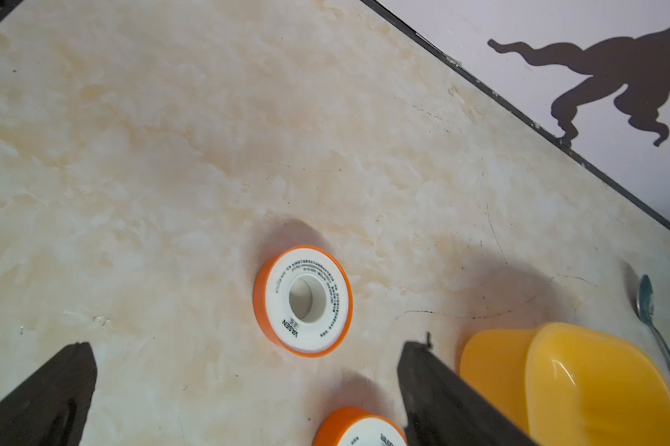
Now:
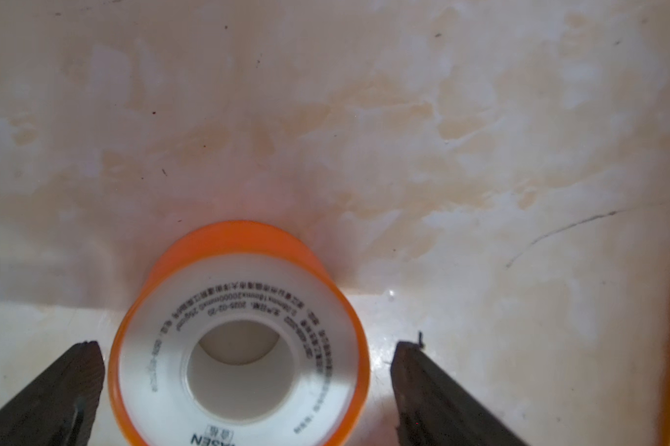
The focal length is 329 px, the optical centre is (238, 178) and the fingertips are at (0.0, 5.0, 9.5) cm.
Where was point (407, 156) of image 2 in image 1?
[364, 256]
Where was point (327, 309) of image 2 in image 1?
[341, 286]
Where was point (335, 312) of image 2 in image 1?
[343, 289]
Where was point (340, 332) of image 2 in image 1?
[343, 298]
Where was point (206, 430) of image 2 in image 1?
[289, 319]
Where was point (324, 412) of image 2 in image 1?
[332, 331]
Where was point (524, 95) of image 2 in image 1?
[402, 252]
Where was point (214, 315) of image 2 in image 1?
[306, 269]
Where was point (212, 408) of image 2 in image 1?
[293, 310]
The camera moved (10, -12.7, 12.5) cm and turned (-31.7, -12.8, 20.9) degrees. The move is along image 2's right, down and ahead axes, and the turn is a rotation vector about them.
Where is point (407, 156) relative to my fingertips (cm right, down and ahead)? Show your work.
Same point in image 1: (364, 256)
Lens distortion: small, but non-square pixels can throw off triangulation
Depth ≈ 10.3 cm
Right of the camera = (x - centre x) * depth / focal length = (407 - 238) * 10.3 / 329 = 5.3 cm
Down from the camera = (y - centre y) * depth / focal length = (156 - 178) * 10.3 / 329 = -0.7 cm
From the fingertips = (right, down, depth) - fingertips = (5.3, -0.7, 10.3) - (0.0, 5.0, 9.5) = (5.3, -5.7, 0.8) cm
Between the fingers? no
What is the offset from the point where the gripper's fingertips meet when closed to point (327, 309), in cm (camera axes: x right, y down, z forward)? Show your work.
Same point in image 1: (341, 286)
Lens distortion: small
Without the rotation = (341, 286) rotated by (31.7, 12.8, -20.9) degrees = (432, 39)
Disparity in y = 39 - 309 = -270 px
Pixels from centre = 39 - 178 = -139 px
Depth = (focal length * move down - pixels from centre * move ahead) / disparity = (329 * (-12.7) - (-139) * 12.5) / (-270) = (-4178.3 - (-1737.5)) / (-270) = -2440.8 / (-270) = 9.0 cm
Right of the camera ≈ 2.4 cm
Down from the camera ≈ 3.4 cm
From the fingertips = (right, down, depth) - fingertips = (2.4, 3.4, 9.0) - (0.0, 5.0, 9.5) = (2.4, -1.6, -0.5) cm
Between the fingers? maybe
